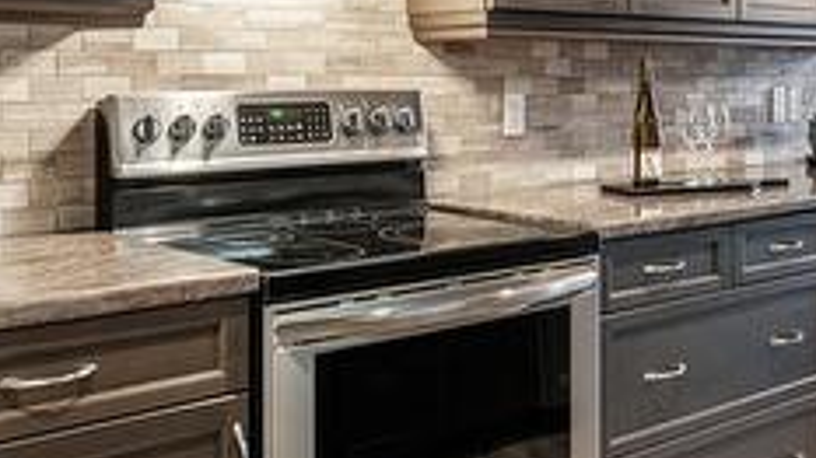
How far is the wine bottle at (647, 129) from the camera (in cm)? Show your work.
Opposite edges: (647, 55), (647, 186)
Real size ≈ 37.5 cm
Apparent size = 186 - 55 = 131 px
Focal length ≈ 1110 px
Distance from the camera = focal length * real size / apparent size = 1110 * 37.5 / 131 = 317.7 cm
